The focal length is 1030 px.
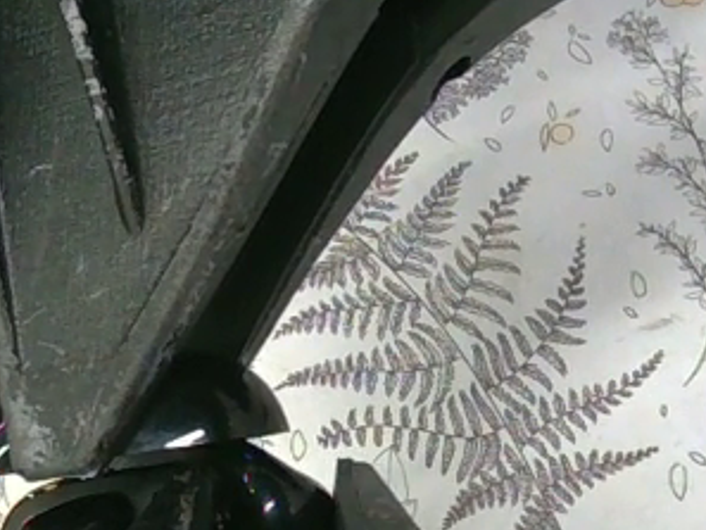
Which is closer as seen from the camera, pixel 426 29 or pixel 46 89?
pixel 46 89

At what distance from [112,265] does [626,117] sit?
0.777ft

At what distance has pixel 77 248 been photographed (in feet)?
0.441

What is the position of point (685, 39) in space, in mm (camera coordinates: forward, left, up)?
(345, -106, 71)

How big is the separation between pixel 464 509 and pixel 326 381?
0.190ft

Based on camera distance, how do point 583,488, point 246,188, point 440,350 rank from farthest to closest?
point 440,350 → point 583,488 → point 246,188

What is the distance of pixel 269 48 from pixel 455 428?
18.9cm

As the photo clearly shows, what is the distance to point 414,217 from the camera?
0.333 meters

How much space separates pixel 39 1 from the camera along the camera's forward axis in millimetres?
137

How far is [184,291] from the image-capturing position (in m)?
0.131

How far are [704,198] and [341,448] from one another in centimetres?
13.0

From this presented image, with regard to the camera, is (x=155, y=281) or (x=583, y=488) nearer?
(x=155, y=281)

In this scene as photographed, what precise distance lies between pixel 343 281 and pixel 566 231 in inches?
2.74

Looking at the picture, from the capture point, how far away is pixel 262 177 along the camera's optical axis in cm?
13.2

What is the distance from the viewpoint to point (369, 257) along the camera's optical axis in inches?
12.93

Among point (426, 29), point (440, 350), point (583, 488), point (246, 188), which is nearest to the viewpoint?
point (246, 188)

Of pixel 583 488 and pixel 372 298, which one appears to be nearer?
pixel 583 488

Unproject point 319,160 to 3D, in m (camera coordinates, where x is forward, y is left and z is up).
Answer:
(0.158, 0.005, 0.016)

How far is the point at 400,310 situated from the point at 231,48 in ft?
0.632

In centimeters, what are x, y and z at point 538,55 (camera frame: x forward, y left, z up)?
(35.3, -6.0, 6.8)

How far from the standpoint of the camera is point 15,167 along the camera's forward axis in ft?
0.451

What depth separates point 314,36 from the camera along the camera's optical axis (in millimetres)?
125

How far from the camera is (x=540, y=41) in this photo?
1.167 ft
